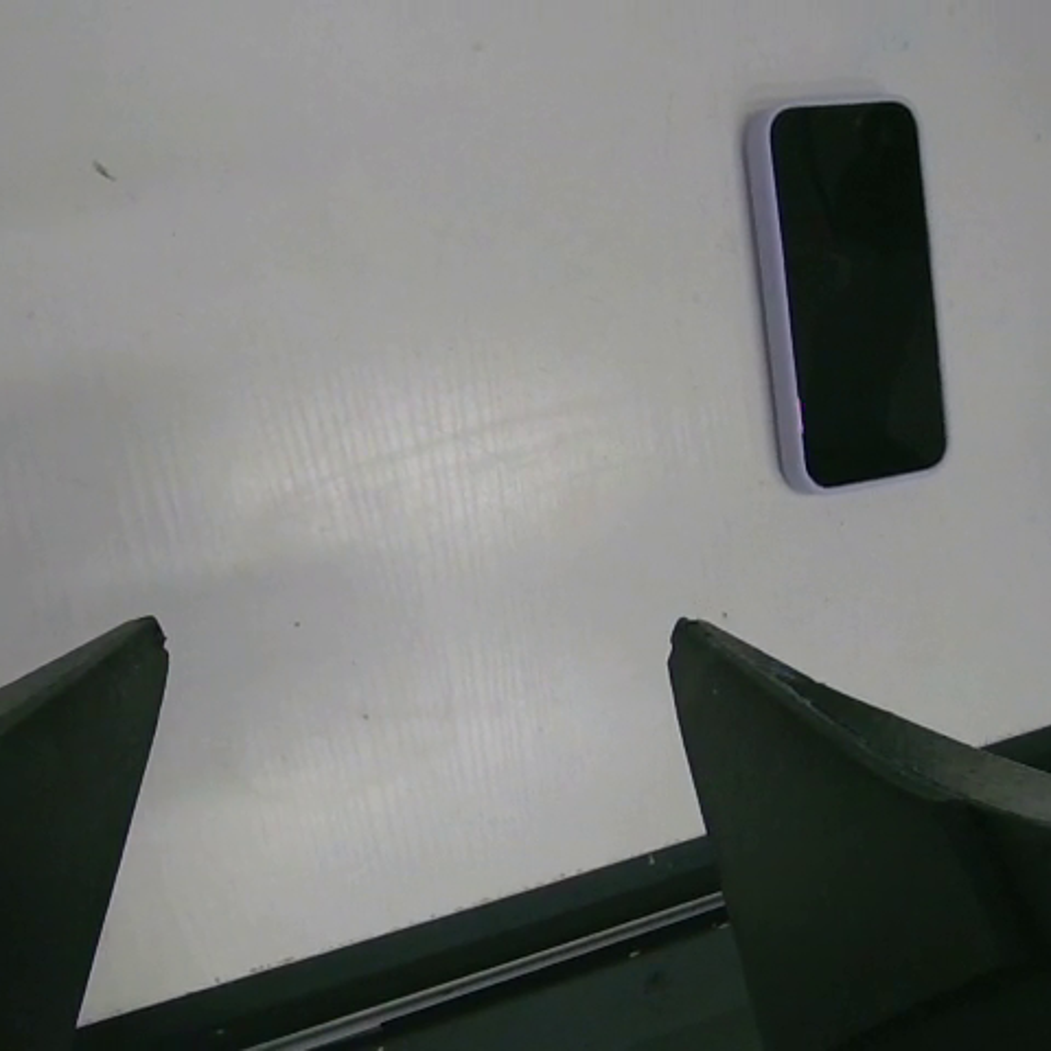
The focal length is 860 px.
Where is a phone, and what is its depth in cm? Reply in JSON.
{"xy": [830, 165], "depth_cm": 32.2}
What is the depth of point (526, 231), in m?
0.302
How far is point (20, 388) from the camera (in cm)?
26.1
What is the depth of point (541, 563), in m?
0.312
